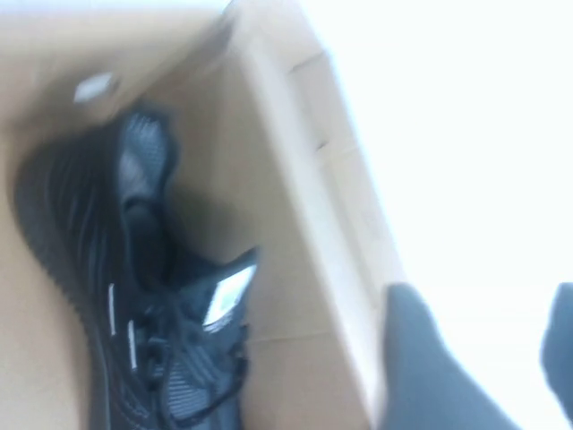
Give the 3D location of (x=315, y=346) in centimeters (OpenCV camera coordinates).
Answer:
(2.1, 7.2, 31.2)

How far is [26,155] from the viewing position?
1.081 feet

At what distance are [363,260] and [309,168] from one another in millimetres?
131

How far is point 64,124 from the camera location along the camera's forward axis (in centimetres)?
34.8

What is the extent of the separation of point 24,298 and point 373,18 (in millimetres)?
355

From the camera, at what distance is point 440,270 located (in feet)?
1.599

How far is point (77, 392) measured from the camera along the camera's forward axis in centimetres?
31.8

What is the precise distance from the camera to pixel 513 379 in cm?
46.7

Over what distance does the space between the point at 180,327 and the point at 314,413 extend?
0.354 feet

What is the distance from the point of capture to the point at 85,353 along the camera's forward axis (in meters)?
0.326

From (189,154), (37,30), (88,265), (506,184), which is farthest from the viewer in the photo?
(506,184)

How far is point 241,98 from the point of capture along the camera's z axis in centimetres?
29.8

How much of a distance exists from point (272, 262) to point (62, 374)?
0.452ft

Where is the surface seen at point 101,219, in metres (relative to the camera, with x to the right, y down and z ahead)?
(-0.092, -0.001, 0.282)

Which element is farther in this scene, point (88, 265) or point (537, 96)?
point (537, 96)

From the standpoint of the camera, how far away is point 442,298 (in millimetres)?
492

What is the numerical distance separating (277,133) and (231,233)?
0.071 m

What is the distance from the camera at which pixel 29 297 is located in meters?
0.311

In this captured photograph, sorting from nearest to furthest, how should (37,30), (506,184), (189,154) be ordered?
(37,30) < (189,154) < (506,184)

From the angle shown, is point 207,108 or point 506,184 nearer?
point 207,108

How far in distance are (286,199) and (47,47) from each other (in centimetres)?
13.7

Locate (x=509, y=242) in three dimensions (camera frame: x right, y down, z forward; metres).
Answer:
(0.186, 0.017, 0.438)

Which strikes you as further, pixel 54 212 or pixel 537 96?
pixel 537 96
